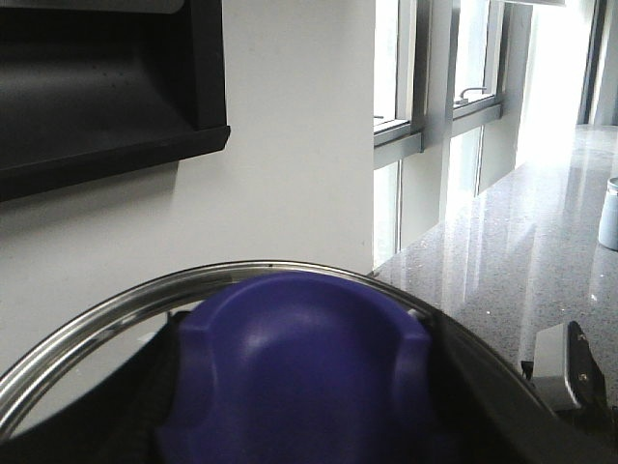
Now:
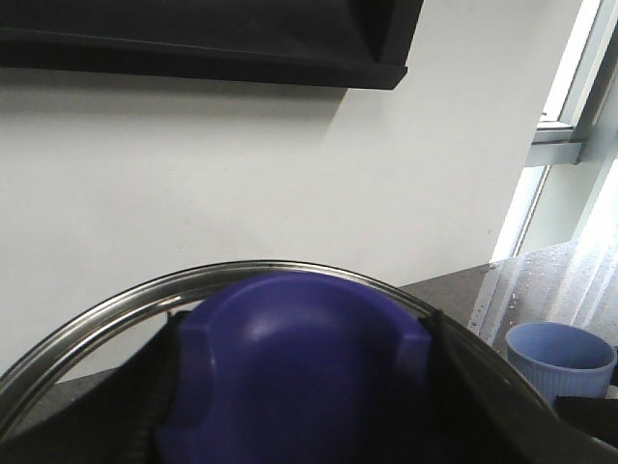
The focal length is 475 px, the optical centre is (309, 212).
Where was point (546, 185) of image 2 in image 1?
[403, 177]
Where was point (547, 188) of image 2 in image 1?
[405, 179]
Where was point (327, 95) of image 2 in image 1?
[158, 171]
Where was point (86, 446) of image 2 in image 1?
on the gripper
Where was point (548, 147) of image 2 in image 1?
[395, 144]
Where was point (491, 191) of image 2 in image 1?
[353, 206]
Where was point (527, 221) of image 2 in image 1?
[399, 213]
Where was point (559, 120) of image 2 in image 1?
[396, 118]
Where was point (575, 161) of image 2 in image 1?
[420, 150]
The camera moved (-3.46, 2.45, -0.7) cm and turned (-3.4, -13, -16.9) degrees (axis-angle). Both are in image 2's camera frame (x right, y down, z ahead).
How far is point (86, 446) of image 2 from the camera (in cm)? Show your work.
In image 1: it moves with the camera, so can't triangulate
Estimated depth ≈ 7.1 cm
